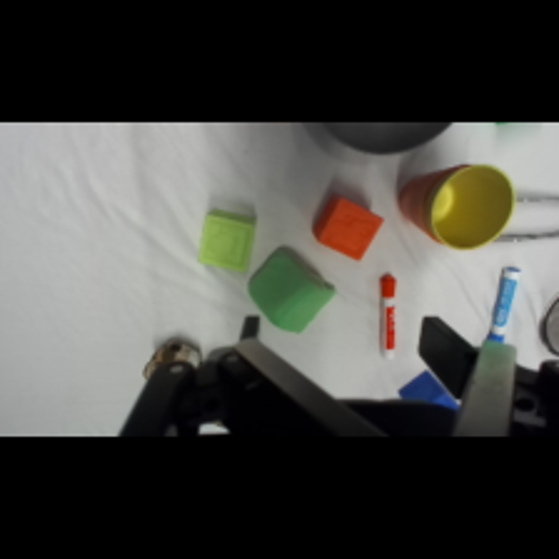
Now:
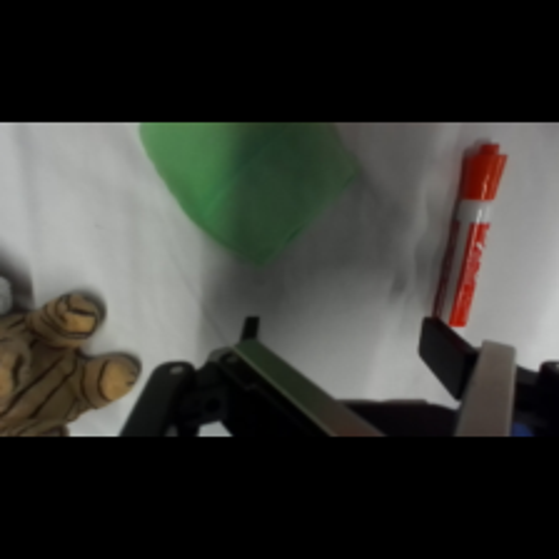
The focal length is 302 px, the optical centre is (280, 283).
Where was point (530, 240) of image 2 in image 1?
[416, 309]
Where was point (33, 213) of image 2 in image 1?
[205, 324]
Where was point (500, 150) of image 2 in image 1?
[393, 278]
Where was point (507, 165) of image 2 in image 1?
[398, 282]
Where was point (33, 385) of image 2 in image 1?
hidden
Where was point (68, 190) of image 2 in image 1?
[219, 314]
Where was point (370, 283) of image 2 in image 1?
[348, 335]
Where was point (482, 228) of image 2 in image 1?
[392, 308]
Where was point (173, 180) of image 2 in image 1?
[268, 315]
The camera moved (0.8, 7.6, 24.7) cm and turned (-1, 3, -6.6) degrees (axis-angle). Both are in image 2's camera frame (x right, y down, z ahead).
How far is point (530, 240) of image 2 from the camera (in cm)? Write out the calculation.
Same point in image 1: (416, 309)
Lens distortion: small
Without the rotation = (416, 309) rotated by (1, -3, 6.6) degrees = (394, 317)
Shift in x = 394 - 530 = -136 px
Pixels from centre = 394 - 280 = 114 px
Depth = (focal length × move right - pixels from centre × move ahead) / shift = (302 × 0.8 - 114 × 24.7) / (-136) = (241.6 - 2815.8) / (-136) = -2574.2 / (-136) = 18.9 cm
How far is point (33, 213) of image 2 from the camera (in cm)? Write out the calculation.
Same point in image 1: (205, 324)
Lens distortion: small
Without the rotation = (205, 324) rotated by (1, -3, 6.6) degrees = (184, 309)
Shift in x = 184 - 33 = 151 px
Pixels from centre = 184 - 280 = -96 px
Depth = (focal length × move right - pixels from centre × move ahead) / shift = (302 × 0.8 - (-96) × 24.7) / 151 = (241.6 - (-2371.2)) / 151 = 2612.8 / 151 = 17.3 cm
